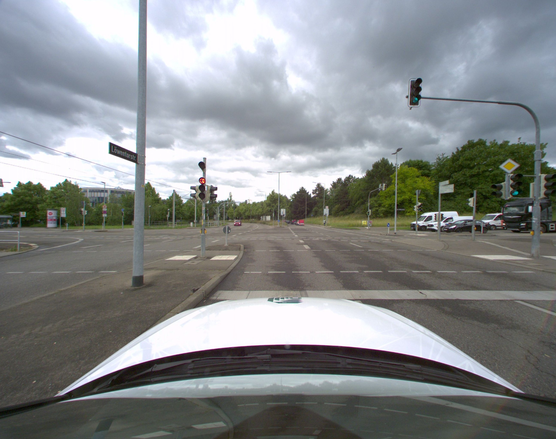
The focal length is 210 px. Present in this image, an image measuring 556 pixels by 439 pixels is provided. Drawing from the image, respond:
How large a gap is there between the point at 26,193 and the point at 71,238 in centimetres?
5705

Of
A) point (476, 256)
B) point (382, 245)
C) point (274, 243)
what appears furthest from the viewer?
point (274, 243)

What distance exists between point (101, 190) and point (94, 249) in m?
78.0

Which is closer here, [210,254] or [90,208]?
[210,254]

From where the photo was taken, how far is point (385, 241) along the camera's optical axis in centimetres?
1368

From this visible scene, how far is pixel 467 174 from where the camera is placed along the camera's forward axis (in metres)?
43.8

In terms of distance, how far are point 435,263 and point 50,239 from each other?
2709 centimetres

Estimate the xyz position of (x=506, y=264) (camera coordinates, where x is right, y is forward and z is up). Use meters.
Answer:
(7.34, 6.79, -1.49)

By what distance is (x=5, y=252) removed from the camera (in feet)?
34.8

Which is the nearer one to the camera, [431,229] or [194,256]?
[194,256]

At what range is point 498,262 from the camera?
7.01 m

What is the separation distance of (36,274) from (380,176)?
5729 cm

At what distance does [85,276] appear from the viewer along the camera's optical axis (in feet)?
18.7

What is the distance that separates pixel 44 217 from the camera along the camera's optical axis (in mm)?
51146

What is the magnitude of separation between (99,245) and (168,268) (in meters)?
10.8

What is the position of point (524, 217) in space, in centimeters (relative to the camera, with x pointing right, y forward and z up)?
(2515, 2154, 7)

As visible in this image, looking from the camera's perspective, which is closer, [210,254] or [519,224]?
[210,254]

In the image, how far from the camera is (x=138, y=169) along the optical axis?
14.2 ft

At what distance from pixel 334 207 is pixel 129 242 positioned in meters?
68.3

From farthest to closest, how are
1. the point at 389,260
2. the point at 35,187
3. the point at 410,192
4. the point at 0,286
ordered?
the point at 35,187 > the point at 410,192 > the point at 389,260 > the point at 0,286

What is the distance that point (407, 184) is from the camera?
4761 centimetres

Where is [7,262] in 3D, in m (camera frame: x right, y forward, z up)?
(-10.25, 7.76, -1.64)

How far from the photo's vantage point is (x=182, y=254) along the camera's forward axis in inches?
349
